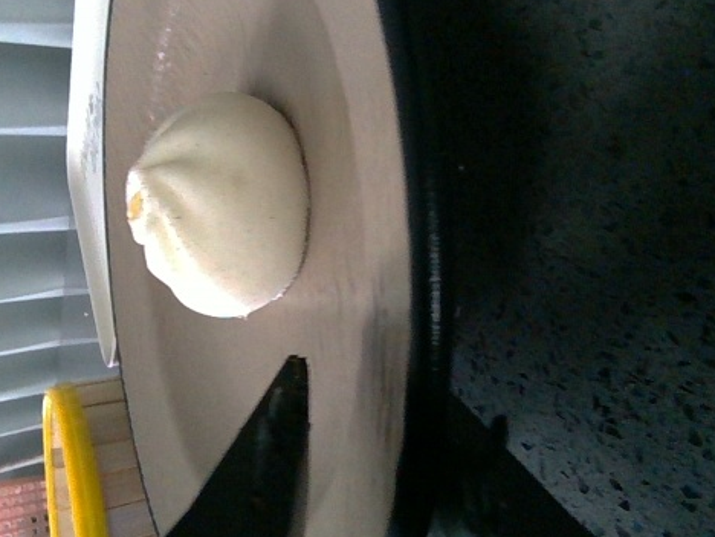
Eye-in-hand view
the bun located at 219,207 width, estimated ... 43 mm.
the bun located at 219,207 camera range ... 137 mm.
